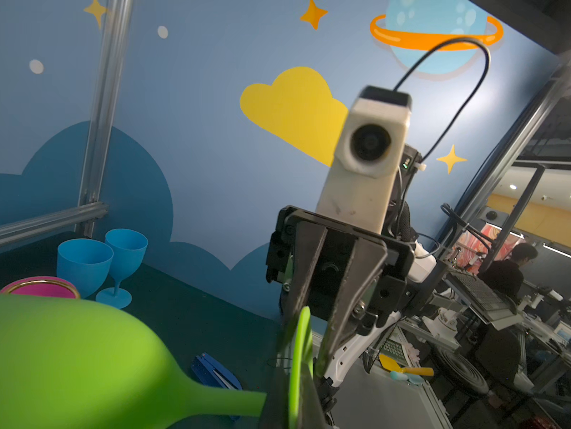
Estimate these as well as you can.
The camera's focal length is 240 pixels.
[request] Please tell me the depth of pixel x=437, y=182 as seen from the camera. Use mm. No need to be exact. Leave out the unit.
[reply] 688
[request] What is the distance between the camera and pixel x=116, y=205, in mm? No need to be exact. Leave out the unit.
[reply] 770
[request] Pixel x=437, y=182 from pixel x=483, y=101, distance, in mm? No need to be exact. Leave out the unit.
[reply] 206
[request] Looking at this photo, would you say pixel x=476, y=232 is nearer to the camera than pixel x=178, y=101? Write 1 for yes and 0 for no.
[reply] 1
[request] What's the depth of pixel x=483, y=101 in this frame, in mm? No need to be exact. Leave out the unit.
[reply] 638
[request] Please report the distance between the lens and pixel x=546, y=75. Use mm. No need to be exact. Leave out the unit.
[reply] 616
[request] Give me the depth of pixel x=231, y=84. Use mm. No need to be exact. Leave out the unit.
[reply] 670
